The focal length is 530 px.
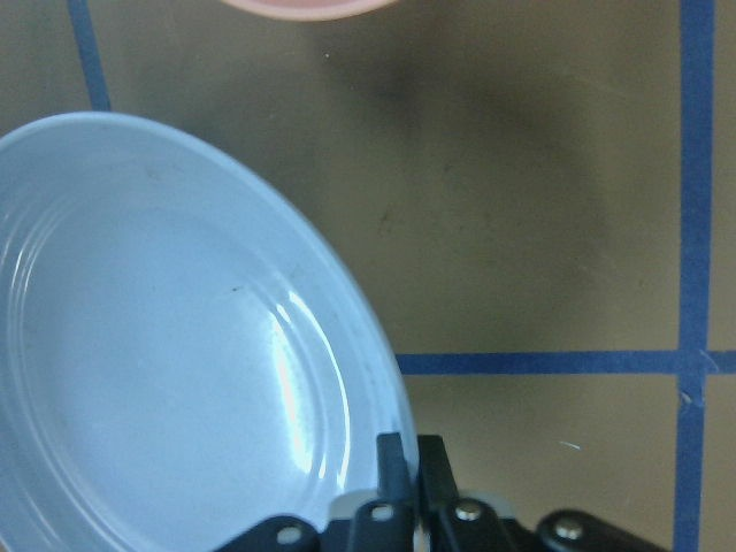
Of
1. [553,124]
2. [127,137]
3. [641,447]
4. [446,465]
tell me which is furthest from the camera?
[641,447]

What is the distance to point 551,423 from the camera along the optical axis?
0.228 m

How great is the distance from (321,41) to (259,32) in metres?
0.027

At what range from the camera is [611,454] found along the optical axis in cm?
22.5

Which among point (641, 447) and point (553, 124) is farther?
point (641, 447)

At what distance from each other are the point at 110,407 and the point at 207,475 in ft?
0.156

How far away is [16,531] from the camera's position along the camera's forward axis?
0.212 meters

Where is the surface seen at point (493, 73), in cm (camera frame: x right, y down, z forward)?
(4.6, -7.5, 19.9)

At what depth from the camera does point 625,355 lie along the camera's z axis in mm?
214

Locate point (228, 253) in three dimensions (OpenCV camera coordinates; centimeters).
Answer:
(-5.3, -0.8, 19.8)

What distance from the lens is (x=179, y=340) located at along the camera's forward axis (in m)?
0.209

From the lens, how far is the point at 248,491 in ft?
0.686

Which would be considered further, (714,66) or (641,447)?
(641,447)

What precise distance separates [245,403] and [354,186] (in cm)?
9.7

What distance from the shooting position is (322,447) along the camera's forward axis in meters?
0.197

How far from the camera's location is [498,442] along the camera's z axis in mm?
236

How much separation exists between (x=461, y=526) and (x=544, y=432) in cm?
13.5

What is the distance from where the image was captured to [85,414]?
216 millimetres

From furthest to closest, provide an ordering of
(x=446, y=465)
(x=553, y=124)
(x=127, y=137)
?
(x=553, y=124), (x=127, y=137), (x=446, y=465)

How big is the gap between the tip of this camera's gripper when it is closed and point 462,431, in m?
0.084

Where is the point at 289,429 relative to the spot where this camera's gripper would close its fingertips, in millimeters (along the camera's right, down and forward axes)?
(-42, 0, 42)

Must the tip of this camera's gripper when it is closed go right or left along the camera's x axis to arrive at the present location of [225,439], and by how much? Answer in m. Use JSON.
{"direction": "left", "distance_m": 0.068}

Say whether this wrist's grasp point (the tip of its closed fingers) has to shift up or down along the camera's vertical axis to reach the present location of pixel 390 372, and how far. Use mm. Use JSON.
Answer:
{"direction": "up", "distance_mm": 31}

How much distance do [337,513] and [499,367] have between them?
0.122 meters

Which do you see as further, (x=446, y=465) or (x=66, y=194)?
(x=66, y=194)

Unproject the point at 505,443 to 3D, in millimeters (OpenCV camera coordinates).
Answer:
(59, 74, 235)

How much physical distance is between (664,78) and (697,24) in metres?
0.019
